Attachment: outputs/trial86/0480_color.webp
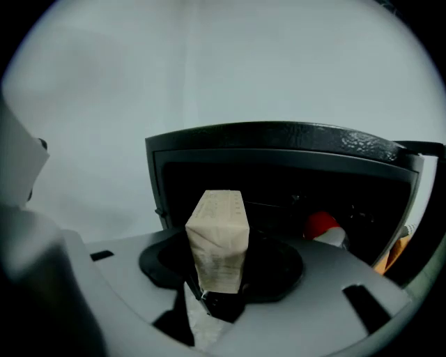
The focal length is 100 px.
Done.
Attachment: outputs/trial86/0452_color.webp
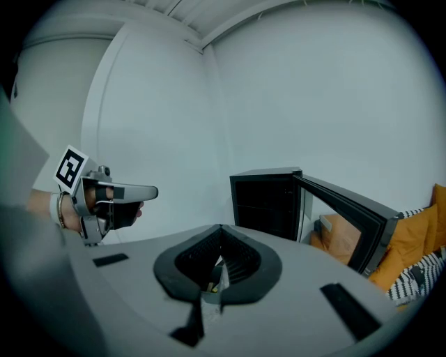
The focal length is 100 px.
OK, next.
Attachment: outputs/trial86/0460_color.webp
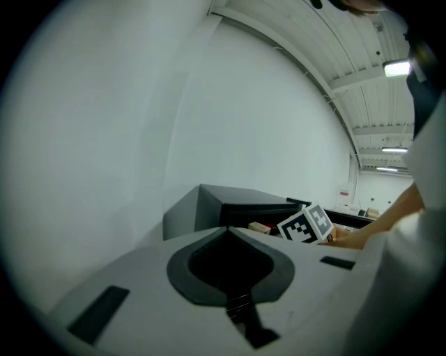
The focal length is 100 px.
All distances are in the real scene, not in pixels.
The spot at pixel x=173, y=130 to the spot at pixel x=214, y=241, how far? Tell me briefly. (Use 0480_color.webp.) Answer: Roughly 52.5 centimeters in a straight line.
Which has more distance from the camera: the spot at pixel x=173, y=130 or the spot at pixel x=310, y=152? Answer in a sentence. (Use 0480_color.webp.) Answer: The farther one is the spot at pixel x=173, y=130.
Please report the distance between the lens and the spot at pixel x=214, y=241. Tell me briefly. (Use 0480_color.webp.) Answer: 6.6 centimeters or so.
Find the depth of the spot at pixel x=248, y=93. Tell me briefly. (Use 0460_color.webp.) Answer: Estimated at 63.2 centimeters.
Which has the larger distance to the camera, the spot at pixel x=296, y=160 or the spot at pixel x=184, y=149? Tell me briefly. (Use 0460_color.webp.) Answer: The spot at pixel x=296, y=160, I'd say.
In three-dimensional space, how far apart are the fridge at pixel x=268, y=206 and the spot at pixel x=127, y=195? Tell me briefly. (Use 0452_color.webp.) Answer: About 59.1 centimeters.
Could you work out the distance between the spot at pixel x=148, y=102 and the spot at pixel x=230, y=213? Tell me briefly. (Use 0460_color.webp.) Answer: ~58.9 centimeters
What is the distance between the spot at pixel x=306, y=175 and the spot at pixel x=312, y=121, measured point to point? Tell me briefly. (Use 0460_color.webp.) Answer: Somewhere around 69.7 centimeters.
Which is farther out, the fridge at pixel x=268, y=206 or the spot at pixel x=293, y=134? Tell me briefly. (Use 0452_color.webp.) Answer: The spot at pixel x=293, y=134.
